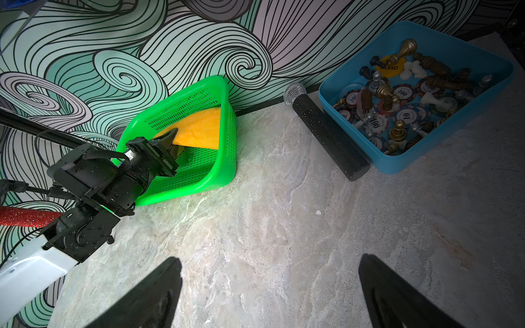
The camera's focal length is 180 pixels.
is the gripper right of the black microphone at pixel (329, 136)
no
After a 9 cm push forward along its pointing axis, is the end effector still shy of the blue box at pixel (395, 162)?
yes
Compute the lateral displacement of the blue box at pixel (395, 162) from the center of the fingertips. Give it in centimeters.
Just about 17.6 cm right.
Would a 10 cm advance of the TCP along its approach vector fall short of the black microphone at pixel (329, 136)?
yes
